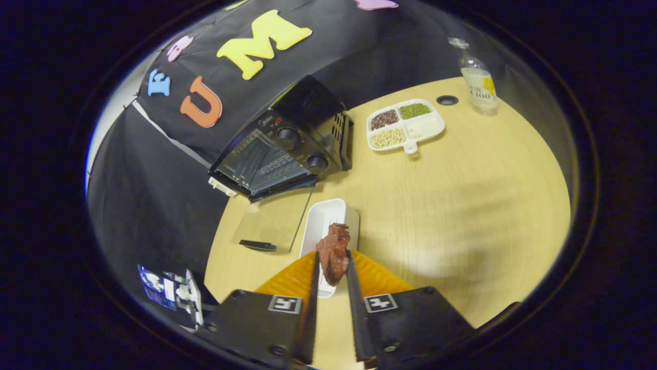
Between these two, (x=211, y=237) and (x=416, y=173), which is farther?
(x=211, y=237)

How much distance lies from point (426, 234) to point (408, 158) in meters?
0.15

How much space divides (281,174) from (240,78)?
517 millimetres

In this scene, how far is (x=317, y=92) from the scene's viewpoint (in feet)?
1.02

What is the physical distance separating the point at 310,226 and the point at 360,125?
1.050 ft

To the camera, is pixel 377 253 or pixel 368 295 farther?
pixel 377 253

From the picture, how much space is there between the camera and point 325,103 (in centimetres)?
32.6

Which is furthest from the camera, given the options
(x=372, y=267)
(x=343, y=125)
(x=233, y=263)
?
(x=233, y=263)

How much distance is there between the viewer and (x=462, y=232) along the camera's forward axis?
0.14 m

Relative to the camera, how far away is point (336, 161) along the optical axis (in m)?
0.29

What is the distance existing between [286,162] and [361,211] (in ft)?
0.91

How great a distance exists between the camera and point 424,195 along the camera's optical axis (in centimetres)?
20.8

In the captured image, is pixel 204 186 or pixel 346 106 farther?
pixel 204 186

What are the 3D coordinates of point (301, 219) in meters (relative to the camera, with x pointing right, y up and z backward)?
(-0.068, -0.077, -0.341)

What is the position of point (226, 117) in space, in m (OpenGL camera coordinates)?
(-0.506, 0.382, -0.591)

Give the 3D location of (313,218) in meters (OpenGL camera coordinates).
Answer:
(-0.032, -0.057, -0.262)

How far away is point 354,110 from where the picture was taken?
0.48 m

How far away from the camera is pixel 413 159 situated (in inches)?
9.87

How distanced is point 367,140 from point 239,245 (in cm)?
53.6

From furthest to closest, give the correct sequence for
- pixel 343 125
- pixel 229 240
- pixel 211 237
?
pixel 211 237 > pixel 229 240 > pixel 343 125

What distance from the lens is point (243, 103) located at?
0.54 metres

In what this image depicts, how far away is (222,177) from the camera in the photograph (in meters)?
0.39

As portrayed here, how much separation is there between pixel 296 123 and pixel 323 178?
0.17m
